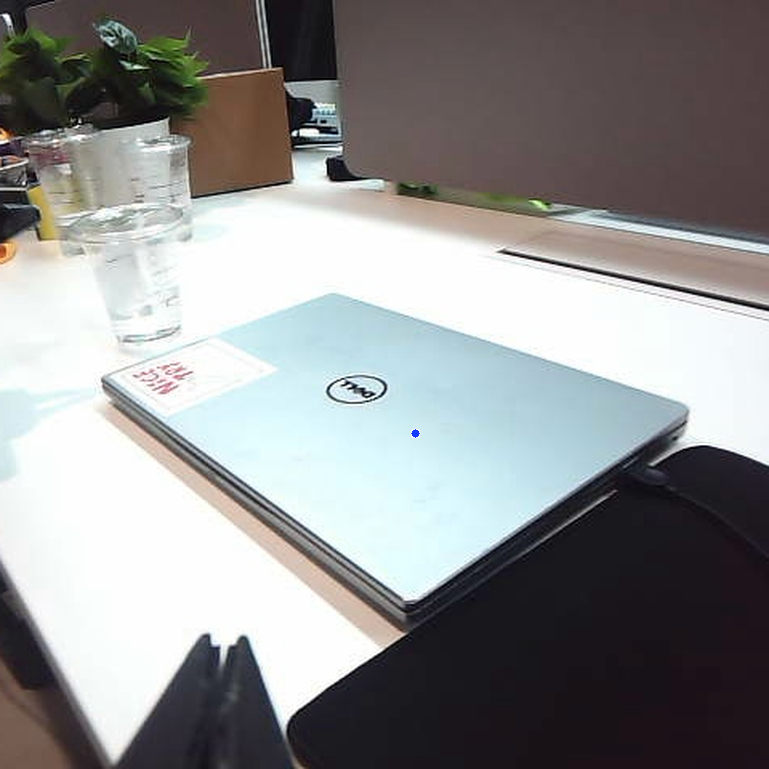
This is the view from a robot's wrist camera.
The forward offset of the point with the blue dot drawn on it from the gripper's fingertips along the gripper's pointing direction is 28 centimeters.
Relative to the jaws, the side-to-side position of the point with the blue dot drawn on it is 7 centimeters to the right.
